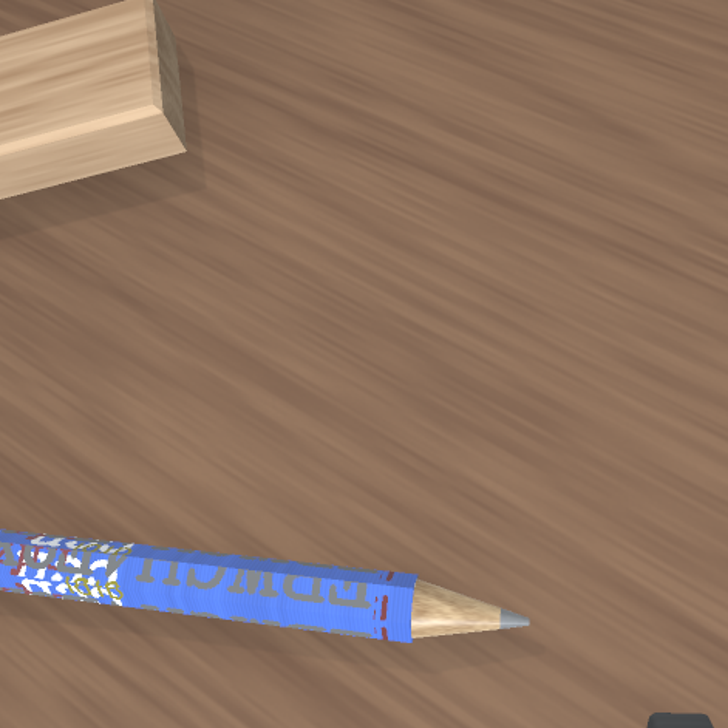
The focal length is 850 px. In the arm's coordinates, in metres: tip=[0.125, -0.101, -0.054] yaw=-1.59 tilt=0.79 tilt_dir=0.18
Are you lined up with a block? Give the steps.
Block: at (42, 107)
Where the gripper would land if it went straight down: (297, 716)
Offset right in the image ≈ -0.053 m
Offset up in the image ≈ 0.115 m
Image right, in the arm's axes = (cos(yaw), sin(yaw)) = (cos(-1.59), sin(-1.59)) = (-0.019, -1.000)
Image up, in the arm's axes = (-sin(yaw), cos(yaw)) = (1.000, -0.019)
Move = offset right · image right + offset up · image up = -0.053 · (-0.019, -1.000) + 0.115 · (1.000, -0.019) = (0.116, 0.051) m
Target = tip + move = (0.125, -0.101) + (0.116, 0.051) = (0.241, -0.050) m
Distance to move = √(0.116² + 0.051²) = 0.127 m
Lined up (within 0.02 m)? 0.127 ≥ 0.02, so no
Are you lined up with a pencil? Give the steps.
Pencil: at (192, 581)
Where the gripper would land if it went straight down: (297, 716)
Offset right in the image ≈ -0.016 m
Offset up in the image ≈ 0.021 m
Image right, in the arm's axes = (cos(yaw), sin(yaw)) = (cos(-1.59), sin(-1.59)) = (-0.019, -1.000)
Image up, in the arm's axes = (-sin(yaw), cos(yaw)) = (1.000, -0.019)
Move = offset right · image right + offset up · image up = -0.016 · (-0.019, -1.000) + 0.021 · (1.000, -0.019) = (0.021, 0.016) m
Target = tip + move = (0.125, -0.101) + (0.021, 0.016) = (0.146, -0.085) m
Distance to move = √(0.021² + 0.016²) = 0.026 m
Lined up (within 0.02 m)? 0.026 ≥ 0.02, so no
